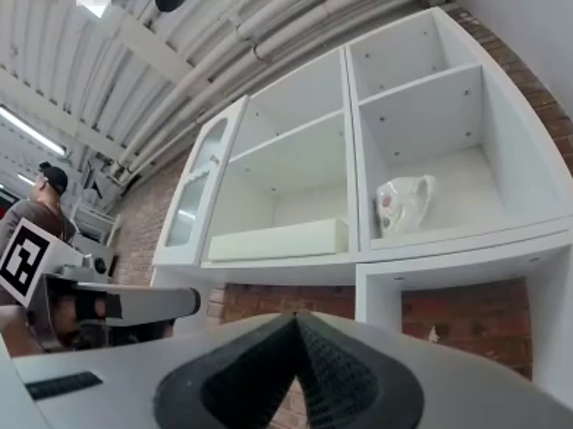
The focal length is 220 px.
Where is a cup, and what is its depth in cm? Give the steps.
Pixel: (405, 207)
Edge pixels: (377, 209), (430, 203)
Apparent size = sqrt((430 - 377)^2 + (209 - 203)^2) = 53 px
Real size ≈ 7.6 cm
Distance = focal length * real size / apparent size = 220 * 7.6 / 53 = 31.5 cm
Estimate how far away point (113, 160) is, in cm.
281.5
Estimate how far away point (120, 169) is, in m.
2.616
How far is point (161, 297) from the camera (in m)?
0.162
